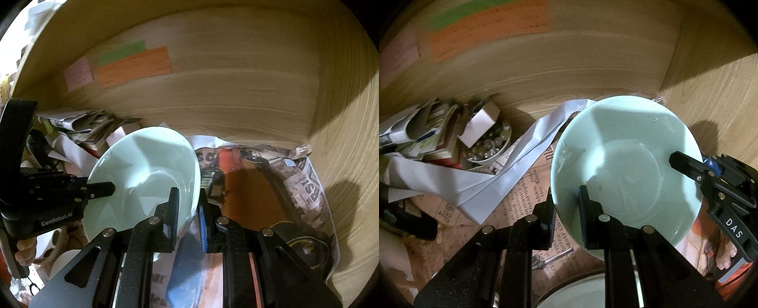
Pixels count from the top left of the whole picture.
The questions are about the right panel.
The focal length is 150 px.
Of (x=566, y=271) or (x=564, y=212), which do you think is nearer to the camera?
(x=564, y=212)

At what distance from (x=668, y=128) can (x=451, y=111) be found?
30.8 cm

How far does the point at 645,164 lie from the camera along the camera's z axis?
0.457ft

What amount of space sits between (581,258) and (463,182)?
0.229m

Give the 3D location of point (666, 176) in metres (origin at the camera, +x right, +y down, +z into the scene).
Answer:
(0.106, 0.026, 0.130)

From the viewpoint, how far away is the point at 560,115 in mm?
299

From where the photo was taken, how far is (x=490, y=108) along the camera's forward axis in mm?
214

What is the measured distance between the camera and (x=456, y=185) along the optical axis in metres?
0.195

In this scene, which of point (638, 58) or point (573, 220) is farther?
point (638, 58)

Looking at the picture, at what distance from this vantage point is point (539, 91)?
26.7 centimetres

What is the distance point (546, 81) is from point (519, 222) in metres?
0.254

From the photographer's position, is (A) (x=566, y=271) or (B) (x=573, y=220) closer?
(B) (x=573, y=220)

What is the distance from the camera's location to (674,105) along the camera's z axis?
300 mm

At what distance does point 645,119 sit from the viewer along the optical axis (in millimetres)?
123

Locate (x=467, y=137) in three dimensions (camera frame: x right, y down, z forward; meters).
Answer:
(-0.169, -0.026, 0.199)

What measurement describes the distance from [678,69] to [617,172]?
0.341m

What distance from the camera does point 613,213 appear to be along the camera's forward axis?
0.420ft
